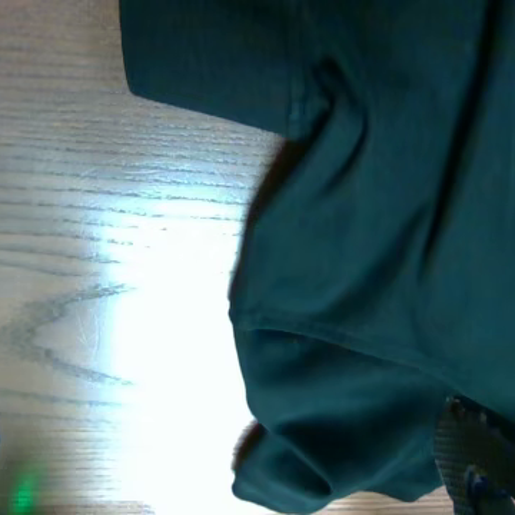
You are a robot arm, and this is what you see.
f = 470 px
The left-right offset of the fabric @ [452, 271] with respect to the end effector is 5in right.
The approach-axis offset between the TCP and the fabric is 5in.
